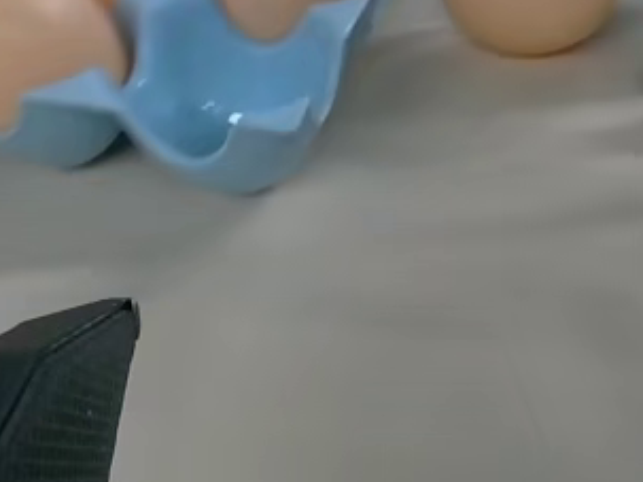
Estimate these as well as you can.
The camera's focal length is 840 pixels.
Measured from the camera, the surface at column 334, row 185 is 0.20 m away.
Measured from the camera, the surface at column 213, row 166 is 0.18 m away.
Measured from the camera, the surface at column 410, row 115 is 0.22 m away.
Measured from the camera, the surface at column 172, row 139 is 0.19 m away.
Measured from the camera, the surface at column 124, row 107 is 0.18 m away.
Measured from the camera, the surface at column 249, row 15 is 0.21 m away.
